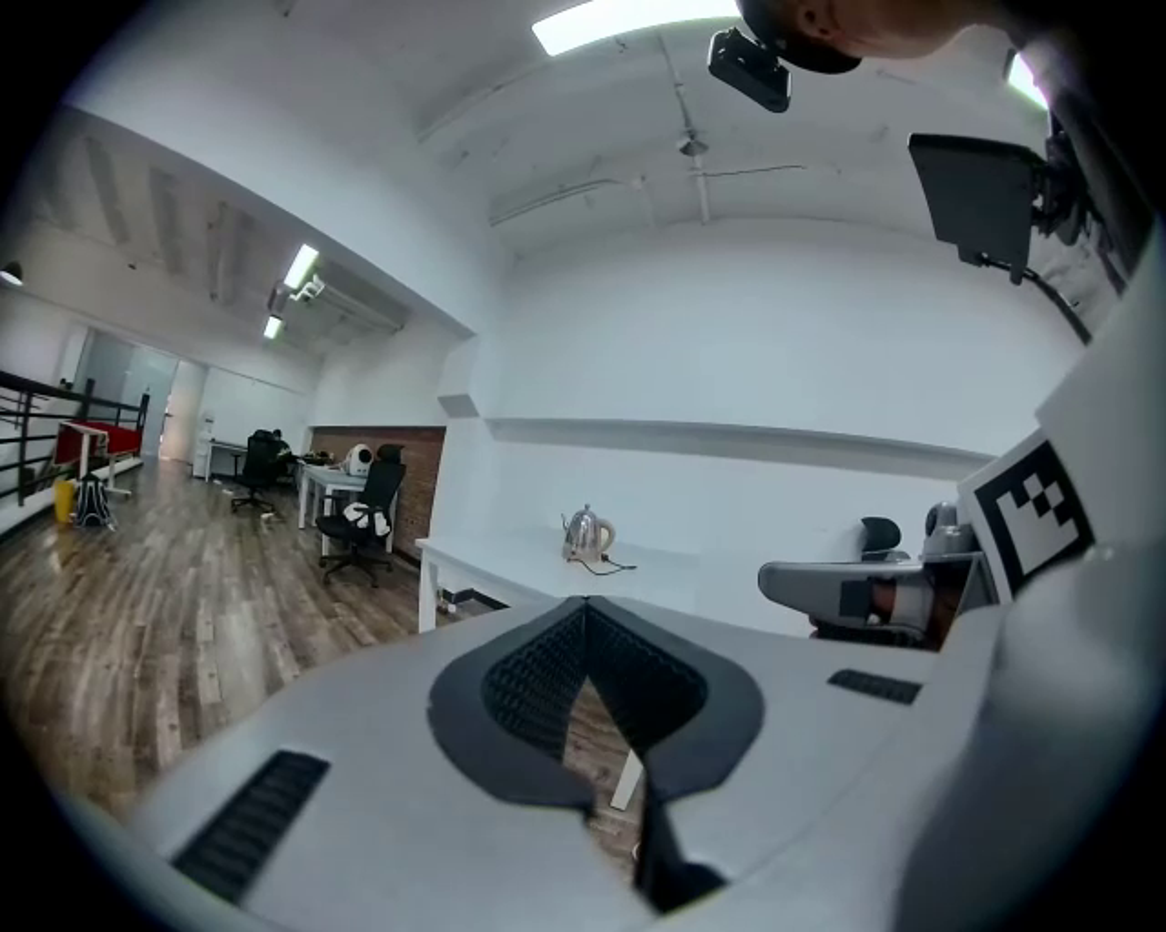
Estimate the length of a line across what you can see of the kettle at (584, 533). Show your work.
Actual size ≈ 20.9 cm
Edge pixels: (565, 533), (614, 533)
Apparent size = 614 - 565 = 49 px
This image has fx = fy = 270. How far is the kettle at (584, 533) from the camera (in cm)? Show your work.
Depth = focal length · actual size / apparent size = 270 · 20.9 / 49 = 115.2 cm
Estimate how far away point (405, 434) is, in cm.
271.0
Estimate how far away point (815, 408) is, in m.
1.143
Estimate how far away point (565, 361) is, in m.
1.793
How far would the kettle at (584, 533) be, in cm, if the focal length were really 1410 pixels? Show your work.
Depth = focal length · actual size / apparent size = 1410 · 20.9 / 49 = 601.4 cm
